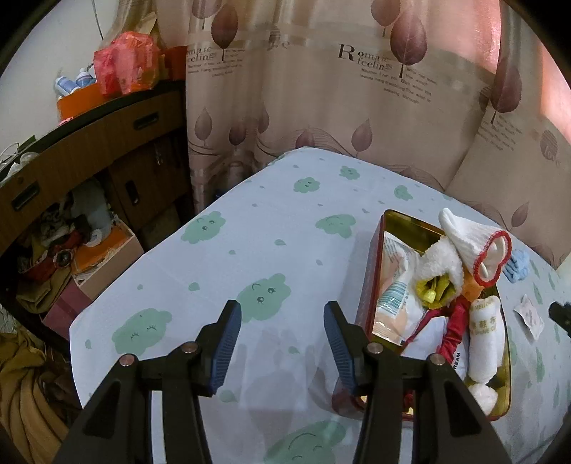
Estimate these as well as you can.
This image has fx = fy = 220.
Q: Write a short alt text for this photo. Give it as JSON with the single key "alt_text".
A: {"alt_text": "A box of mixed cloth items on a table by a curtain, with black gripper fingers in the foreground"}
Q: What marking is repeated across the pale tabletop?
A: Green leaf-like blotches
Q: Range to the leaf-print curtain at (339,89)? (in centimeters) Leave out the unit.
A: 40.7
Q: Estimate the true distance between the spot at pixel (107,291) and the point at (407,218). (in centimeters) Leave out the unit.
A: 37.7
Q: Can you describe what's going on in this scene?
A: A box filled with rolled and bunched cloth items sits toward the right of a pale table, with a few small items beyond it. Black gripper fingers reach in from the bottom of the view. A curtain hangs behind the table, and a dark wooden cabinet with things on top stands to the left.
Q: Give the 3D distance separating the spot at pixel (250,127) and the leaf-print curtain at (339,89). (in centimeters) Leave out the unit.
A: 29.7
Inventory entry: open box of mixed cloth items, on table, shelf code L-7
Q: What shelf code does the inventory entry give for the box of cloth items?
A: L-7
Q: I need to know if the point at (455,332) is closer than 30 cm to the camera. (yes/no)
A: yes
